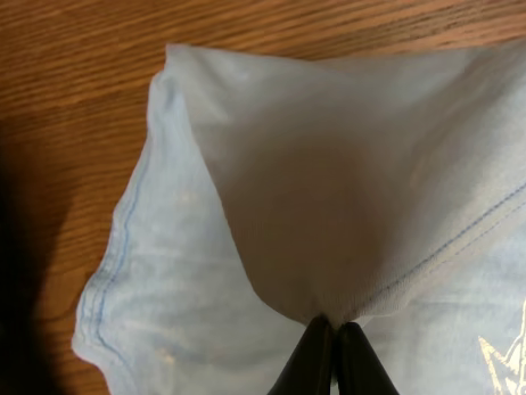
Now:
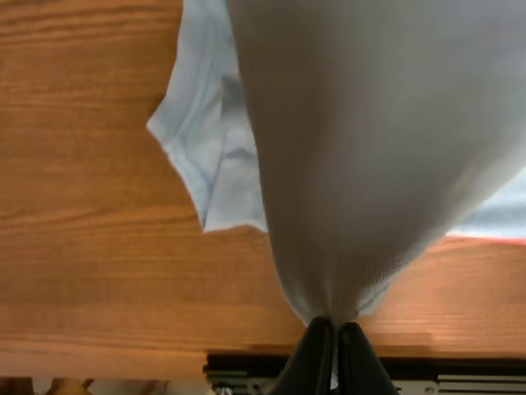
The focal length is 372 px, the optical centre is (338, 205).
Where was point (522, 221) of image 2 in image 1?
out of view
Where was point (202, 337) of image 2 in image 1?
out of view
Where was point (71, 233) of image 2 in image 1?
out of view
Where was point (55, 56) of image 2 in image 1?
out of view
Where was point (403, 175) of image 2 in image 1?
out of view
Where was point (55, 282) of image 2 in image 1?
out of view
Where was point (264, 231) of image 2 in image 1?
out of view
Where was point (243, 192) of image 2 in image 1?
out of view
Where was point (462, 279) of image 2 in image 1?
out of view
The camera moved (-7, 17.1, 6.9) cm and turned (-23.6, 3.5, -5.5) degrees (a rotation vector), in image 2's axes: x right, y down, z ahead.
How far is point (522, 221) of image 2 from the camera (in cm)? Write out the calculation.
Same point in image 1: out of view, so can't triangulate
Depth ≈ 27.9 cm
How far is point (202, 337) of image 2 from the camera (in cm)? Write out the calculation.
Same point in image 1: out of view, so can't triangulate
Depth ≈ 39.8 cm
